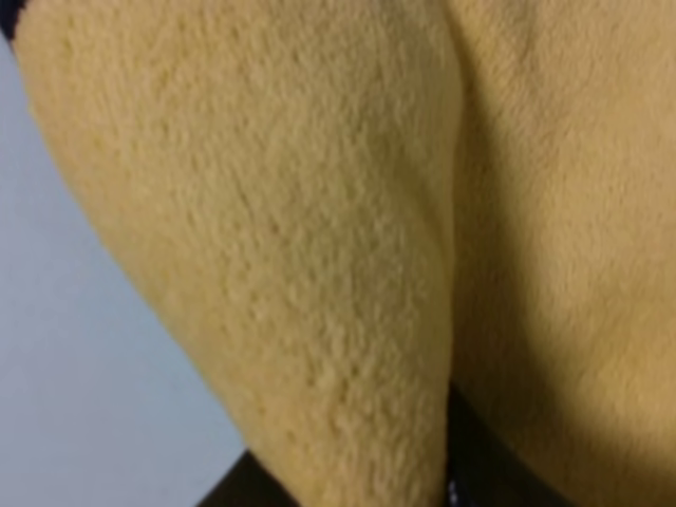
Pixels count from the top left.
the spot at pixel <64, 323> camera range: 21 cm
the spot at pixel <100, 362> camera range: 21 cm
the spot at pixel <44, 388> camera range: 21 cm
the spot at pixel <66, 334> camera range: 21 cm
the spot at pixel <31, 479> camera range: 21 cm
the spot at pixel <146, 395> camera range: 20 cm
